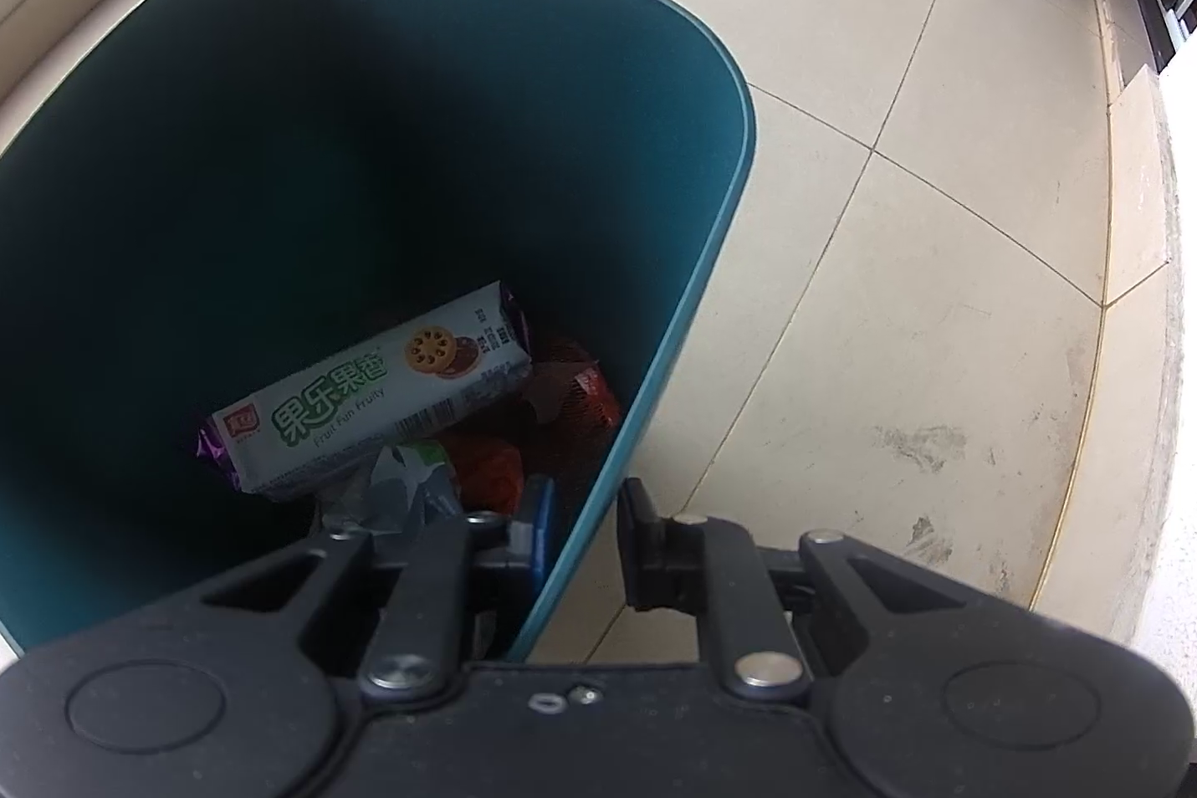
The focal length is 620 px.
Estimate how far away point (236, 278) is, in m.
0.252
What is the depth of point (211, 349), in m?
0.258
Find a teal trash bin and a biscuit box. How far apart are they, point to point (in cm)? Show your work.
Teal trash bin: at (329, 132), depth ≈ 24.8 cm
Biscuit box: at (416, 377), depth ≈ 28.6 cm
Offset across the image ≈ 11.6 cm
Depth offset = 28.6 - 24.8 = 3.8 cm
Total distance = sqrt(offset across the image^2 + depth offset^2) = sqrt(11.6^2 + 3.8^2) = 12.2 cm
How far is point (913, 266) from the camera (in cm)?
46.0
